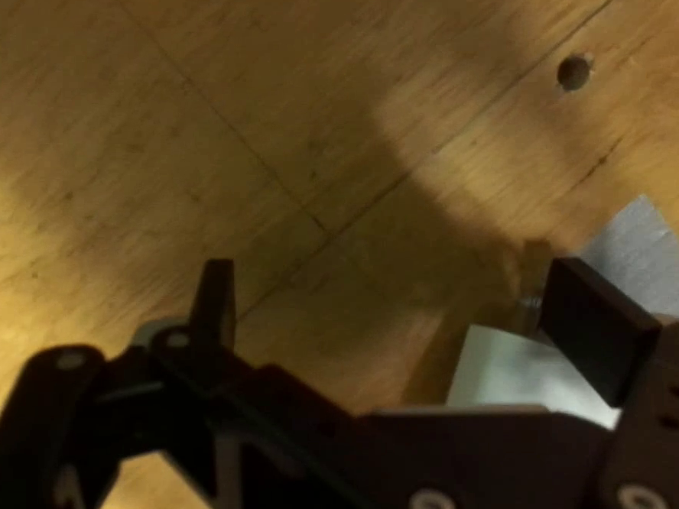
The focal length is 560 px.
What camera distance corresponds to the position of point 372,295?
169mm

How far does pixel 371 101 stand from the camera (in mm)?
155

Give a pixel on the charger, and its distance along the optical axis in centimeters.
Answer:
(506, 368), 16.7 centimeters

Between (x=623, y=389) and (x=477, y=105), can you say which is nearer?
(x=623, y=389)

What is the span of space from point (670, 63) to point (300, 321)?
0.409 ft

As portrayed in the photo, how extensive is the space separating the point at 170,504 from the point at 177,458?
0.288 ft

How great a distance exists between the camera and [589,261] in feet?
0.566

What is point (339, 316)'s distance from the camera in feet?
0.558

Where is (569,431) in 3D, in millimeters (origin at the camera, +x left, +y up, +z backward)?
(-37, -29, -93)

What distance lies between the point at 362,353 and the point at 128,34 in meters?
0.113

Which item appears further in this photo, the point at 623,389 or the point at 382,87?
the point at 382,87

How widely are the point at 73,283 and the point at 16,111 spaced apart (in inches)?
1.98

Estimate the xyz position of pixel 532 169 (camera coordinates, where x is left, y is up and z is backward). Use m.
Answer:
(-0.054, 0.024, -0.164)

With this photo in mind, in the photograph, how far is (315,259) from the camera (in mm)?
165

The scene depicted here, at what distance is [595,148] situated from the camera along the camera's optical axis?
0.164 m

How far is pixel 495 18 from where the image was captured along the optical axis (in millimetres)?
152

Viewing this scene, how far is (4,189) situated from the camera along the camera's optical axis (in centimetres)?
15.2

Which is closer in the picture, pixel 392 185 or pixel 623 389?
pixel 623 389
